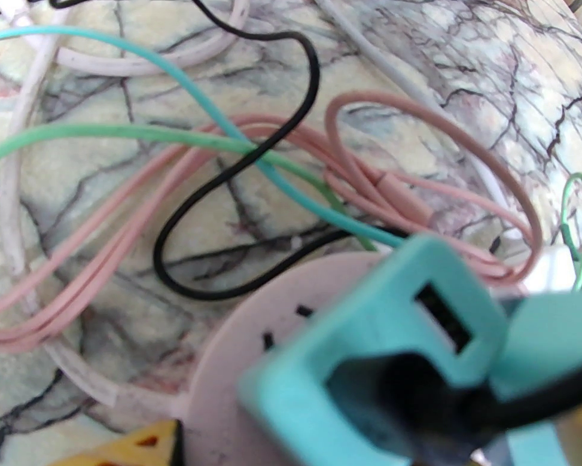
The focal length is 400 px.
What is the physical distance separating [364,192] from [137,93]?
88 millimetres

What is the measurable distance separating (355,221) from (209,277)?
51 millimetres

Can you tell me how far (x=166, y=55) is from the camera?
0.450 feet

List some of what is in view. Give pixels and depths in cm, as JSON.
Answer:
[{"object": "pink socket", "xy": [227, 380], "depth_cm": 8.6}]

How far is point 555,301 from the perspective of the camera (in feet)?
0.209

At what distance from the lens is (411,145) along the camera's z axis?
16.6cm

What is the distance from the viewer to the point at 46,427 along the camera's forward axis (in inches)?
3.63

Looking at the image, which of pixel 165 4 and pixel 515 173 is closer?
pixel 165 4

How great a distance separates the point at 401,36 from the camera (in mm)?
188

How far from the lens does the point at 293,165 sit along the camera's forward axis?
0.138 m

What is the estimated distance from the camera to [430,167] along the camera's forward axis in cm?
16.6

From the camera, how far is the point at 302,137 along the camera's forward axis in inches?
5.41

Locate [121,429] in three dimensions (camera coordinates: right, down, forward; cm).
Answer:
(-5.0, 5.9, 10.0)

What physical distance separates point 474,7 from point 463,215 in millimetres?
184

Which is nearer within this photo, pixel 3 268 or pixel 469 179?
pixel 3 268

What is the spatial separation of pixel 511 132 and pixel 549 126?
0.057 m

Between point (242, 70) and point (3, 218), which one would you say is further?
point (242, 70)

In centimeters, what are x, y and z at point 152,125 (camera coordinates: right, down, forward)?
(-4.7, -3.7, 12.9)
